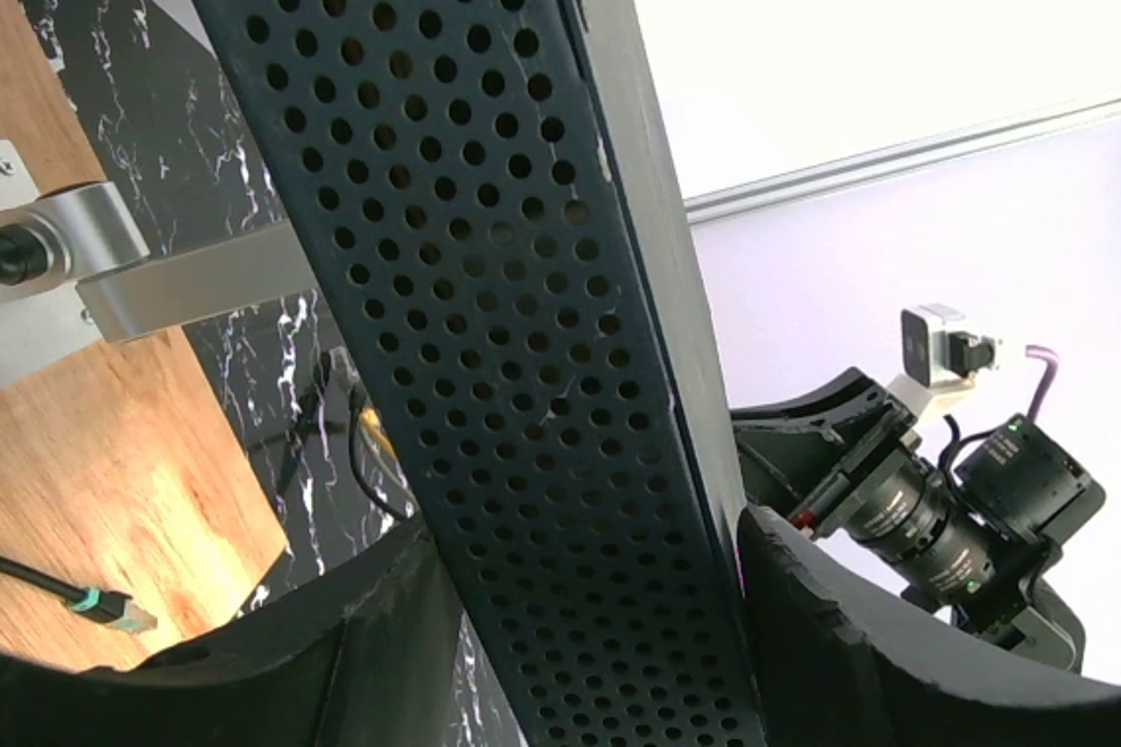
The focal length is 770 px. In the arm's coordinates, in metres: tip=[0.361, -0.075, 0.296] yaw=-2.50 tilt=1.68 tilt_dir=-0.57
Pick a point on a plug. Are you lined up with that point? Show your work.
Plug: at (109, 606)
Going straight down, the gripper lands: left of the picture
Error right in the picture ≈ 0.082 m
Error up in the picture ≈ 0.147 m
Picture right, in the arm's axes = (cos(yaw), sin(yaw)) = (cos(-2.50), sin(-2.50)) = (-0.801, -0.598)
Picture up, in the arm's axes = (-sin(yaw), cos(yaw)) = (0.598, -0.801)
Move = error right × picture right + error up × picture up = 0.082 × (-0.801, -0.598) + 0.147 × (0.598, -0.801) = (0.022, -0.167) m
Goal = tip + move = (0.361, -0.075) + (0.022, -0.167) = (0.383, -0.242) m
Length of the move = √(0.022² + (-0.167)²) = 0.168 m
Lined up (within 0.02 m)? 0.168 ≥ 0.02, so no
